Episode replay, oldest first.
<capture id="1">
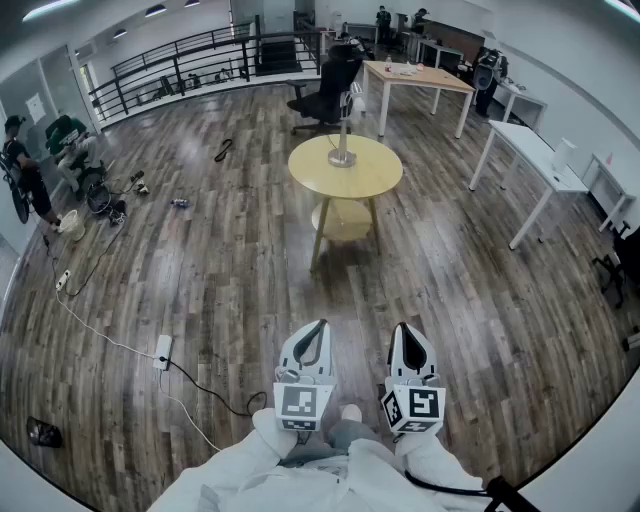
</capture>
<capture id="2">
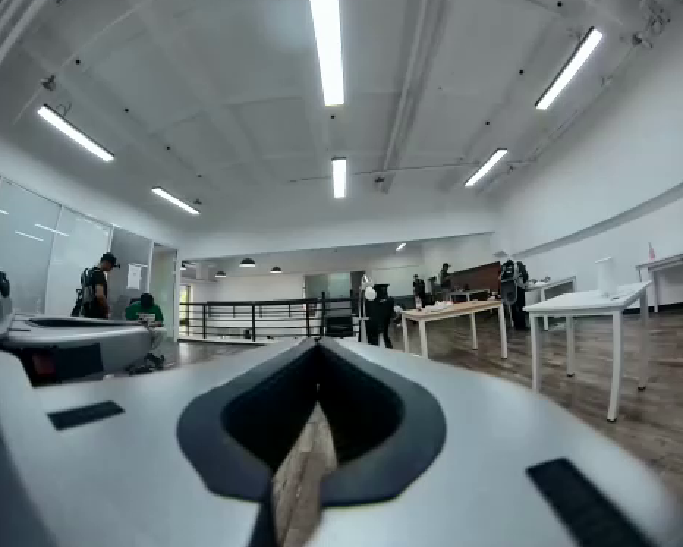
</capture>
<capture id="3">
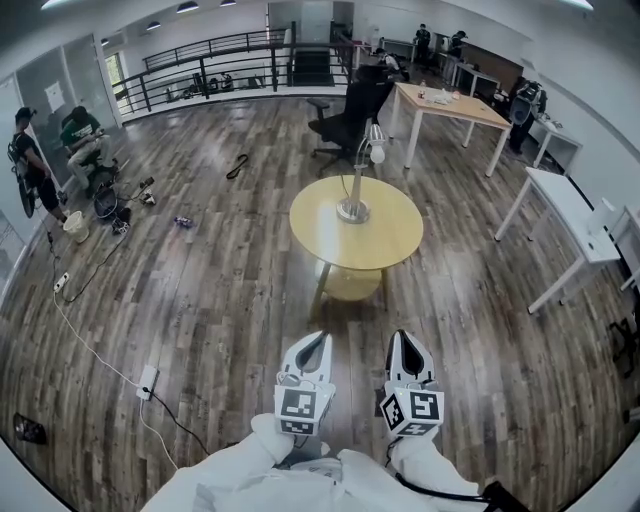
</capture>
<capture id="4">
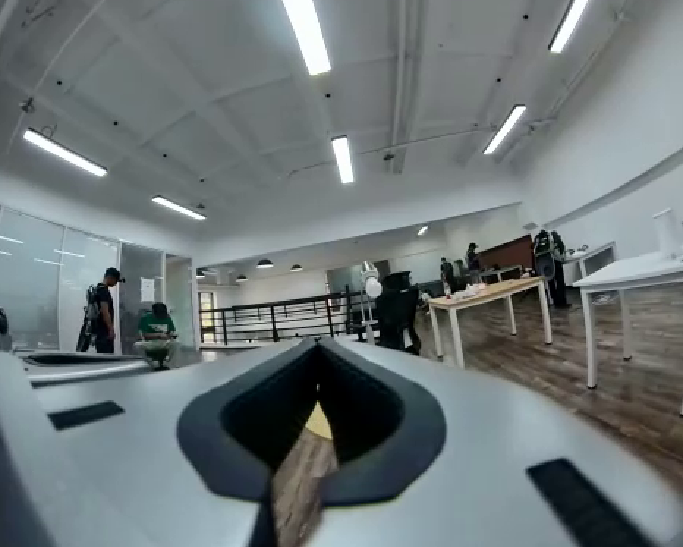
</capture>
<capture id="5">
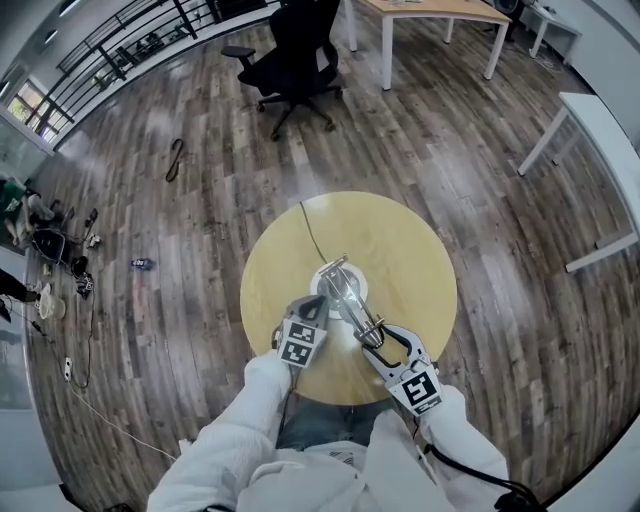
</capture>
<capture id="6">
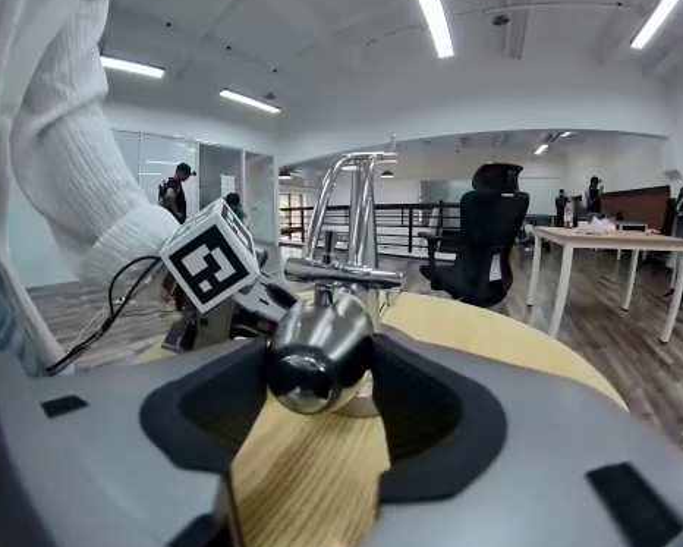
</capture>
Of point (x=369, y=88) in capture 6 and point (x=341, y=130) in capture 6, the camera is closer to point (x=369, y=88) in capture 6.
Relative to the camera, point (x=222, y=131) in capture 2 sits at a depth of 2.8 metres.
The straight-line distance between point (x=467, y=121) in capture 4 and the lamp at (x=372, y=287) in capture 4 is 4.3 metres.
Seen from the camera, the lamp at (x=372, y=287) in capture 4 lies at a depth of 0.7 metres.
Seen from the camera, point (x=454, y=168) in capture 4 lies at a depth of 4.5 metres.
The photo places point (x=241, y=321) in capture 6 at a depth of 0.2 metres.
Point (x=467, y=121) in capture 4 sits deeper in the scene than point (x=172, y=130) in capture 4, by 0.8 metres.
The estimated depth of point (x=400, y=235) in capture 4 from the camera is 6.6 metres.
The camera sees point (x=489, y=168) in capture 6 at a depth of 1.0 metres.
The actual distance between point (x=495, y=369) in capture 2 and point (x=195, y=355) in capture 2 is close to 4.7 metres.
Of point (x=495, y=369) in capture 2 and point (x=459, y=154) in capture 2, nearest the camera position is point (x=495, y=369) in capture 2.
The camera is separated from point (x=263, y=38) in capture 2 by 1.5 metres.
